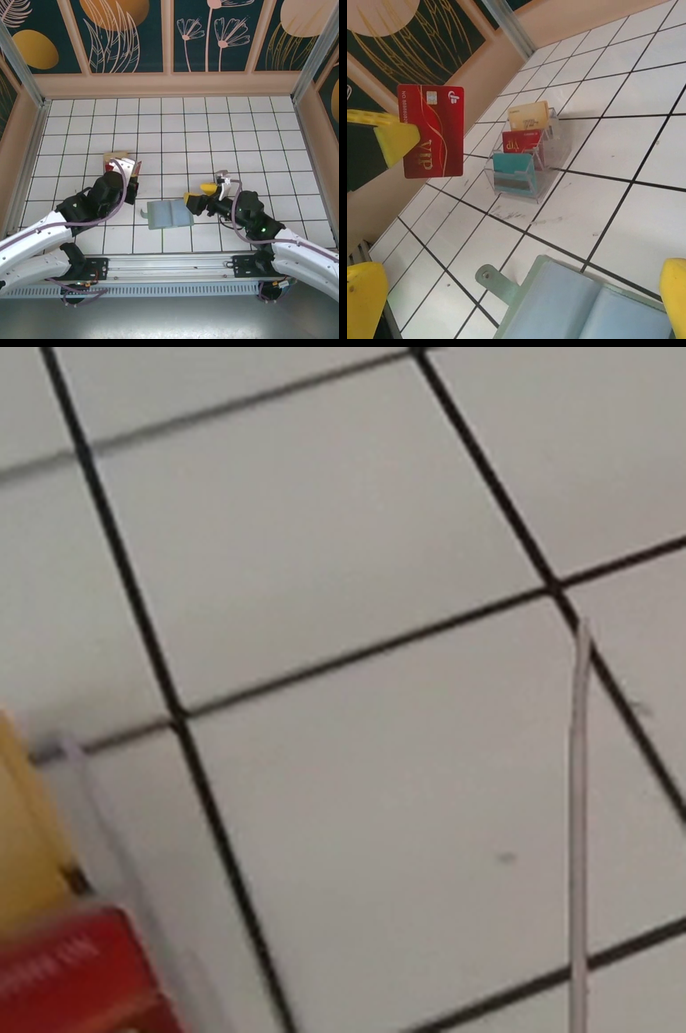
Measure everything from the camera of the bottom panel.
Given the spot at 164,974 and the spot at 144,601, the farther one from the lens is the spot at 144,601.
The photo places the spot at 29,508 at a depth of 0.400 m.
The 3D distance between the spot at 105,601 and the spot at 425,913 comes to 0.126 m.
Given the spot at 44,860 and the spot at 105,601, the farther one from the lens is the spot at 105,601.
